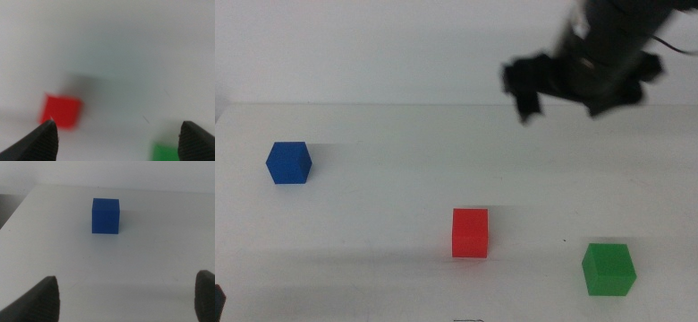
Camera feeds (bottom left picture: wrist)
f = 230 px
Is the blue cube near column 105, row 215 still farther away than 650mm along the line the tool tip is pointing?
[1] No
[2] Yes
[1]
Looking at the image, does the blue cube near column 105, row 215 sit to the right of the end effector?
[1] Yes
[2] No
[2]
